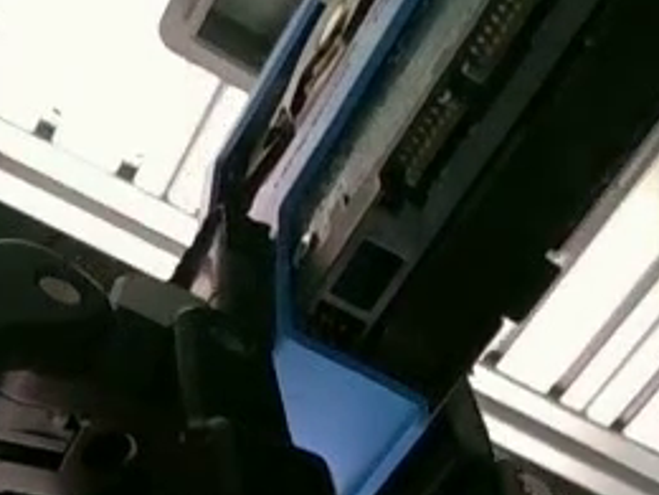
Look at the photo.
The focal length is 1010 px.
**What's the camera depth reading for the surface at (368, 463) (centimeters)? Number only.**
12.1

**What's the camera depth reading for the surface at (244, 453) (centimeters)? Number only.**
9.0

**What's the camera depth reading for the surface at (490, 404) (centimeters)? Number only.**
51.5

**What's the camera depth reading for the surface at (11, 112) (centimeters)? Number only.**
44.6

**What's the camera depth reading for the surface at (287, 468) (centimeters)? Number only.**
9.1

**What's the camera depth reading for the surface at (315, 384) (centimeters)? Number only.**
11.7

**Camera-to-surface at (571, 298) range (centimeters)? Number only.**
49.3

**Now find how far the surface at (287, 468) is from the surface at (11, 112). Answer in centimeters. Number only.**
38.8

